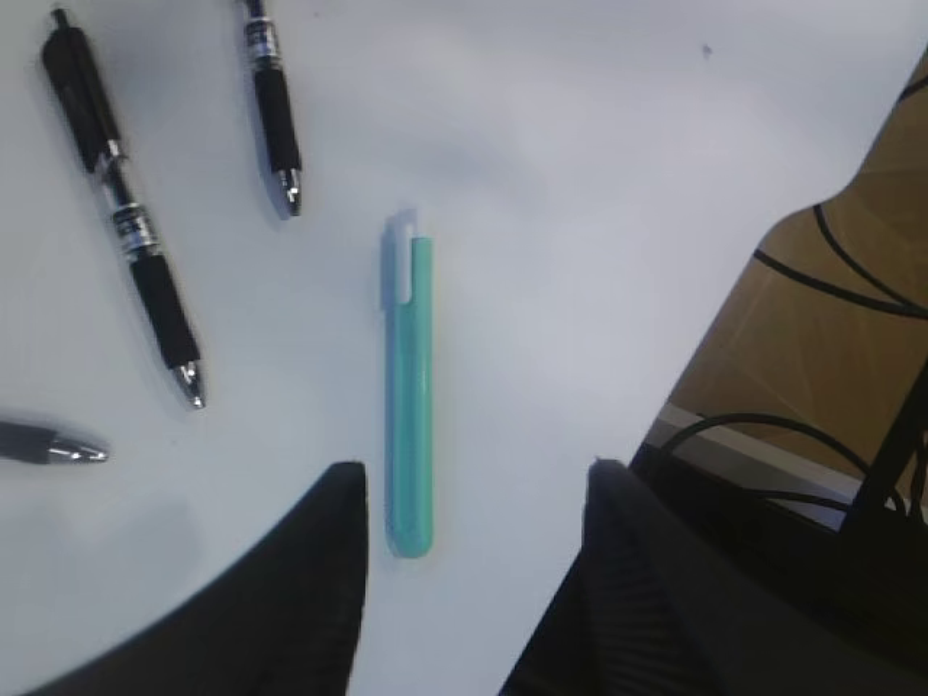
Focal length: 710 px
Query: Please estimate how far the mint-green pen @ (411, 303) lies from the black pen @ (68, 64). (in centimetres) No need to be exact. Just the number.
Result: 14
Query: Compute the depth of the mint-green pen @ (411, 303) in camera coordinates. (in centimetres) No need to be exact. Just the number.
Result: 26
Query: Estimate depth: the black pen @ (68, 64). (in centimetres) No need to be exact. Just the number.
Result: 24
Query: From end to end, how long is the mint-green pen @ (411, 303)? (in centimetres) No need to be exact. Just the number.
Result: 13
